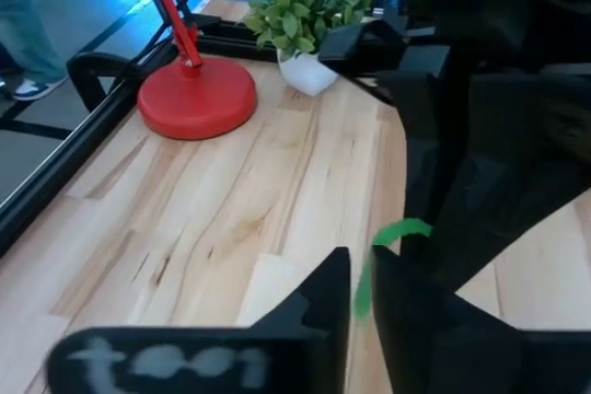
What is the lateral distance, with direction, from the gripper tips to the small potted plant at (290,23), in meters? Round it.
0.06 left
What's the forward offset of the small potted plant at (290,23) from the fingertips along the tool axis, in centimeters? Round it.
33
